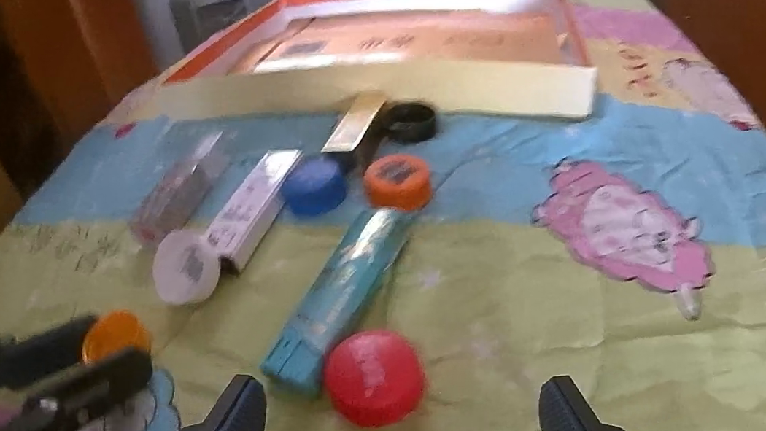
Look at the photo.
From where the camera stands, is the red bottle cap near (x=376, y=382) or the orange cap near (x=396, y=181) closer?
the red bottle cap
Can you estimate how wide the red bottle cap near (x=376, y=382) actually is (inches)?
1.1 in
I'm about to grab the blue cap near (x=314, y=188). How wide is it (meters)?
0.031 m
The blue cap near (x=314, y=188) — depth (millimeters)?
197 mm
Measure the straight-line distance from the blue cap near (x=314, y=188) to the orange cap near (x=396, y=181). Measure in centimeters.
3.7 cm
